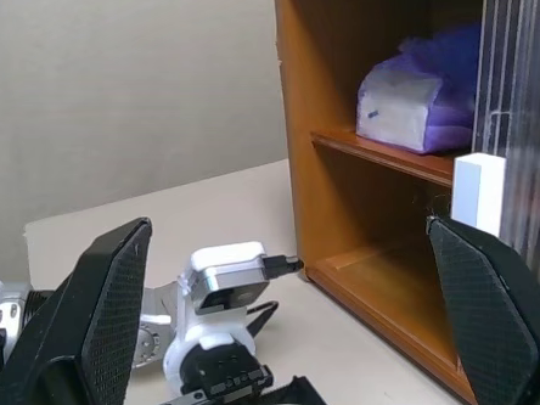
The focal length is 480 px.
**I'd like the distance from the camera to pixel (505, 88). Roughly is fine.**
10 inches

**Would pixel (462, 286) be more than 2.3 inches from the camera in this shot? Reply YES or NO.**
YES

**depth from camera for pixel (139, 226)
Roughly is fine.**
4 inches

**How far is pixel (508, 89) from where the picture was taken? Roughly is fine.**
10 inches

